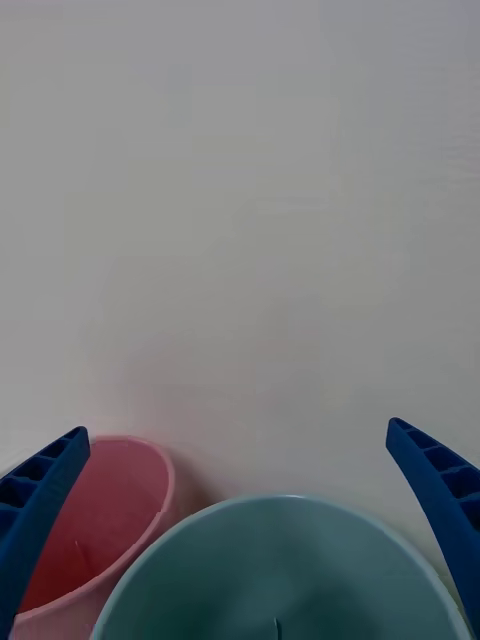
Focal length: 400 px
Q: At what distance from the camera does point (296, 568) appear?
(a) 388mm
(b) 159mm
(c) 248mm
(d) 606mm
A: (c)
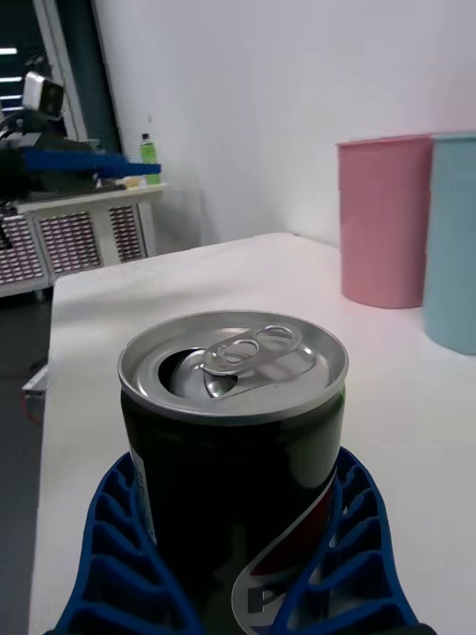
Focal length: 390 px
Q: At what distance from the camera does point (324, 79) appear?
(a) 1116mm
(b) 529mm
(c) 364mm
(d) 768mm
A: (d)
